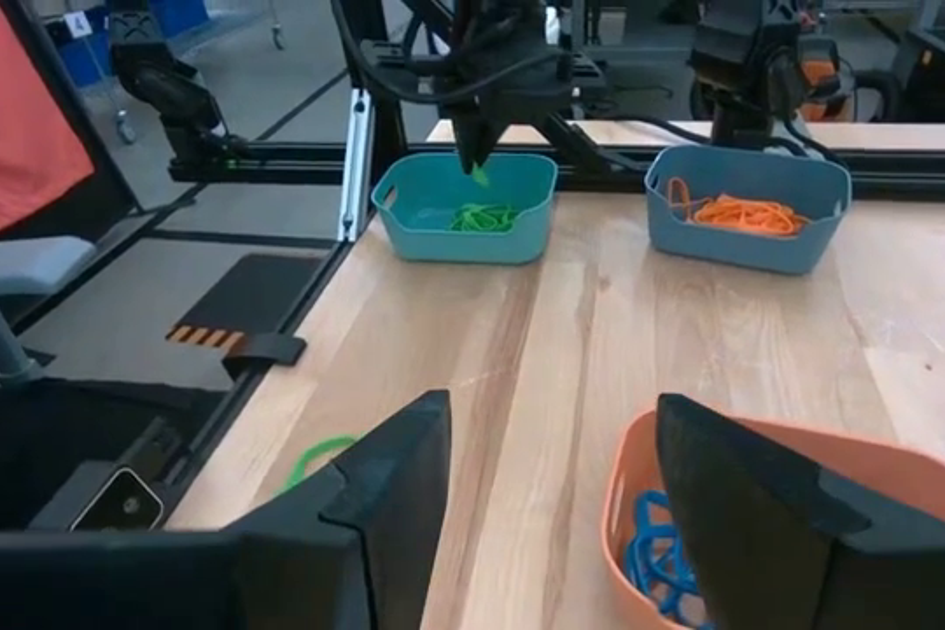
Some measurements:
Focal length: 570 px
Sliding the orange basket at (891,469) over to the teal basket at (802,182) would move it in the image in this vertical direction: up.
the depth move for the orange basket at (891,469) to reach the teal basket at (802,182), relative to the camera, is farther
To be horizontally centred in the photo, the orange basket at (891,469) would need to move left.
